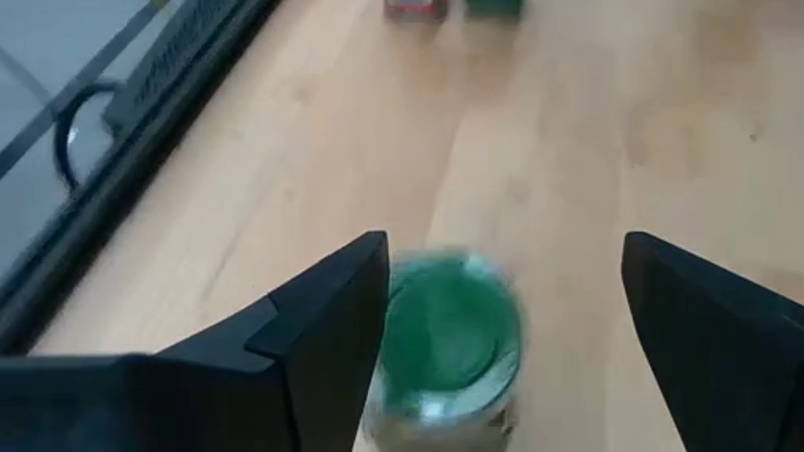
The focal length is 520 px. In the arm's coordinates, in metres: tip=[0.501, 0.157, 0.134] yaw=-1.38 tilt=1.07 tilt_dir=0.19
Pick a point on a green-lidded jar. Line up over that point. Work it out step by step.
Green-lidded jar: at (444, 356)
Going straight down, the gripper lands at: (503, 310)
Offset right in the image: about -0.013 m
Offset up in the image: about -0.011 m
Image right, in the arm's axes = (cos(yaw), sin(yaw)) = (cos(-1.38), sin(-1.38)) = (0.190, -0.982)
Image up, in the arm's axes = (-sin(yaw), cos(yaw)) = (0.982, 0.190)
Move = offset right * image right + offset up * image up = -0.013 * (0.190, -0.982) + (-0.011) * (0.982, 0.190) = (-0.013, 0.011) m
Target = tip + move = (0.501, 0.157) + (-0.013, 0.011) = (0.488, 0.168) m
Length of the move = sqrt((-0.013)^2 + 0.011^2) = 0.017 m
Lined up before moving (within 0.02 m)? 0.017 < 0.02, so yes
